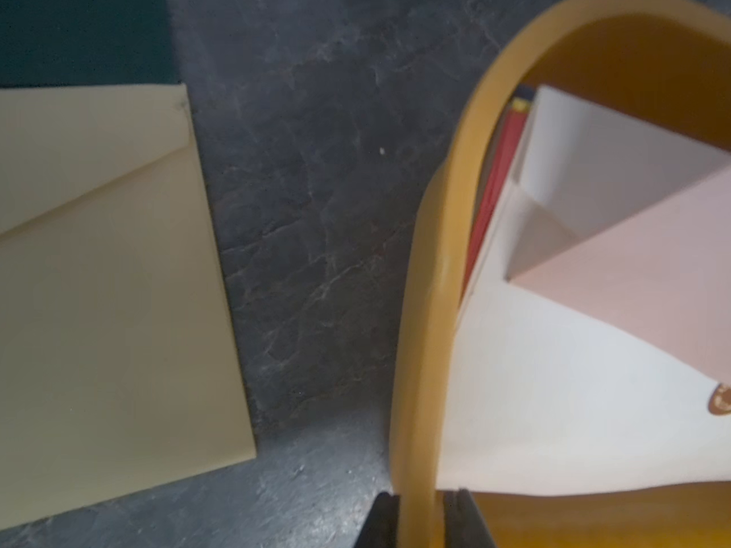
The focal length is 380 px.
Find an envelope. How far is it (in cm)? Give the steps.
Position in the image: (62, 382)
Opposite edges: (55, 88), (66, 510)
Span in pixels = sqrt((66 - 55)**2 + (510 - 88)**2) = 422 px
Physical span ~ 11.1 cm
Distance = focal length * physical span / span in pixels = 380 * 11.1 / 422 = 10.0 cm
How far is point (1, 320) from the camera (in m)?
0.10
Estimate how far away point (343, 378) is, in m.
0.13
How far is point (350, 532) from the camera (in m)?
0.14
